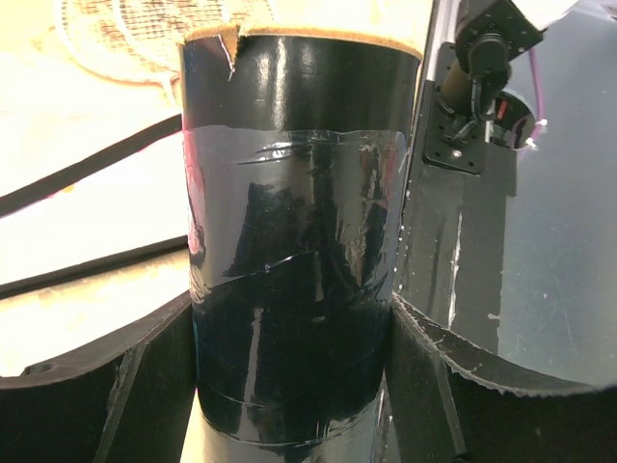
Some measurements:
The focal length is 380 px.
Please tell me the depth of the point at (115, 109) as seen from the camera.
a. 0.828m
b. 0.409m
b
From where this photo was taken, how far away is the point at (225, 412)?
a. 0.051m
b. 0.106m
b
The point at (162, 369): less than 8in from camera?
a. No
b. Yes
b
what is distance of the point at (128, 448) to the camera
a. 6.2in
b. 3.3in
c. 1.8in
b
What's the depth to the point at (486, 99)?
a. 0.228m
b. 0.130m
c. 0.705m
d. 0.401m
d
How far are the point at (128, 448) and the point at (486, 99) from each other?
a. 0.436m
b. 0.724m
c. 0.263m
a
